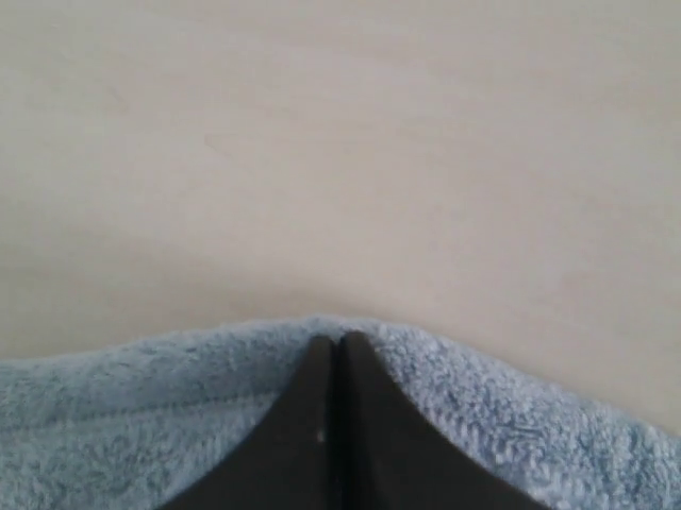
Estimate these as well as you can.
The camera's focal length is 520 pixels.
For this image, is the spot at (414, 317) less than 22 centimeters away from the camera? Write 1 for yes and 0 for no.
1
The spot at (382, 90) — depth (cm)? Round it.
16
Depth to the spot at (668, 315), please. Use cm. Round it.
12
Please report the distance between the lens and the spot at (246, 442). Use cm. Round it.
8
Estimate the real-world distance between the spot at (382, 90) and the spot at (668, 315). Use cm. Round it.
9
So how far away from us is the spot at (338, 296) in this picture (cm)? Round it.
13
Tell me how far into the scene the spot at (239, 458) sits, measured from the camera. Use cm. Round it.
7
